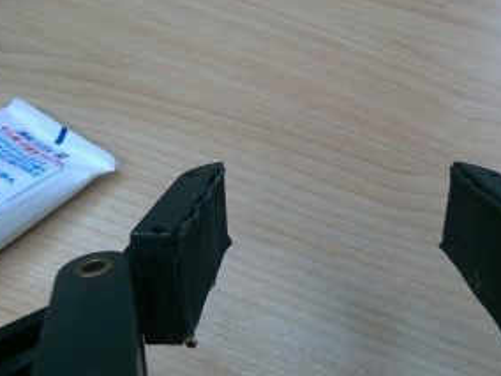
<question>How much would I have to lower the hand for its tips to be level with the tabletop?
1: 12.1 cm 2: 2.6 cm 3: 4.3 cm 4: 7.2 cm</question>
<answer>3</answer>
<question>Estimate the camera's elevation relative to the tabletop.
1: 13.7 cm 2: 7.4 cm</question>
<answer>1</answer>
